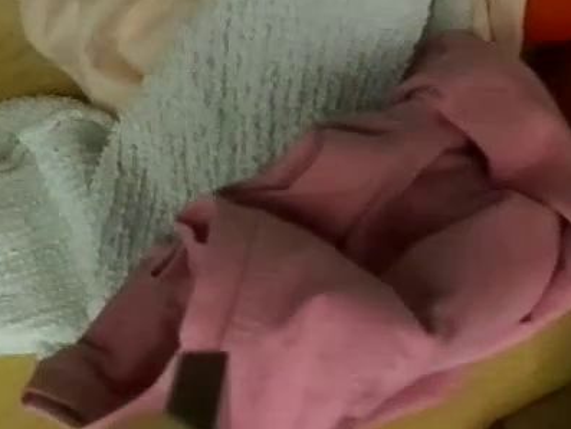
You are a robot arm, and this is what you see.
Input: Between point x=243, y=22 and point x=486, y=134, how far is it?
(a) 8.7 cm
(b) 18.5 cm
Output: a
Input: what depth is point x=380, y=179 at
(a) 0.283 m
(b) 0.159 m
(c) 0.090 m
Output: a
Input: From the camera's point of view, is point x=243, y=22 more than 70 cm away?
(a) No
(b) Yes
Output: a
